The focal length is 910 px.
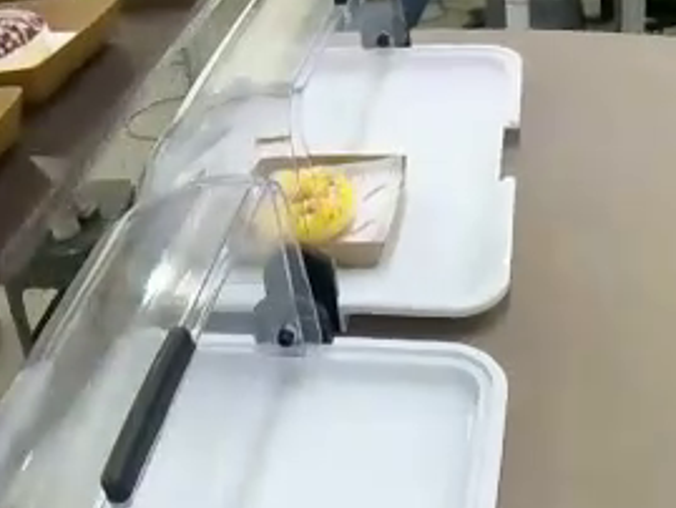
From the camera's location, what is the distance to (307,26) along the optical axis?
743 millimetres

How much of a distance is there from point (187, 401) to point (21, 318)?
132.4cm

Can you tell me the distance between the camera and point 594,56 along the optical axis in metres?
1.031

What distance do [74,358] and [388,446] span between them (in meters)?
0.226

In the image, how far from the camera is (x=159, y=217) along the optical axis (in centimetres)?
53.3

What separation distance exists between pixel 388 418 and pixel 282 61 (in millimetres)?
287

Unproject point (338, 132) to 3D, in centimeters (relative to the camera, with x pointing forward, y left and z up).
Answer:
(92.8, 0.0, 12.5)

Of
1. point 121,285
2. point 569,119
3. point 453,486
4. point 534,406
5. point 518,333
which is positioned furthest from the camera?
point 569,119

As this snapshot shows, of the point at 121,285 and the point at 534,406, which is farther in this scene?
the point at 534,406

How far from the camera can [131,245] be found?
0.522 m

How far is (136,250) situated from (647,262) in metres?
0.423

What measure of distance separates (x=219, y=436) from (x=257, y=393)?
4.6cm

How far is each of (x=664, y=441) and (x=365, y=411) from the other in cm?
20.6

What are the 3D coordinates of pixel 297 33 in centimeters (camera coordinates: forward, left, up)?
(73.8, 3.3, 18.2)

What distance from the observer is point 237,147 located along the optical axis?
2.074ft

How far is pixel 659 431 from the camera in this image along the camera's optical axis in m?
0.581

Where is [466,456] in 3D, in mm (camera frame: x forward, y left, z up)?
(577, -83, -130)

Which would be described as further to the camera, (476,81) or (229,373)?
(476,81)

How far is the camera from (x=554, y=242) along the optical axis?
754 mm

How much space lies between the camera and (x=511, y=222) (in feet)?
2.421

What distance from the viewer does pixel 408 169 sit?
2.804 feet

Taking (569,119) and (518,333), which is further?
(569,119)

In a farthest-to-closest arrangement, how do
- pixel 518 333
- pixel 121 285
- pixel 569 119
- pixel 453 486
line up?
pixel 569 119 → pixel 518 333 → pixel 453 486 → pixel 121 285
